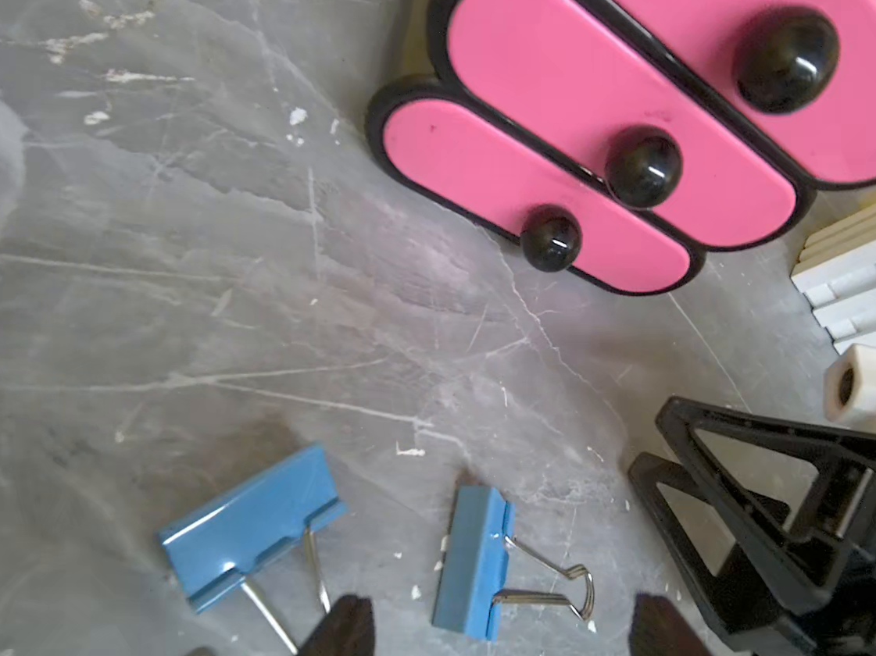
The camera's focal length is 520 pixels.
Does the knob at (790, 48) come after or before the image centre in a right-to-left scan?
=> before
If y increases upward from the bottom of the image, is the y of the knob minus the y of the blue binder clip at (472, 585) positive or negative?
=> positive
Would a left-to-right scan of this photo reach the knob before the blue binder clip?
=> no
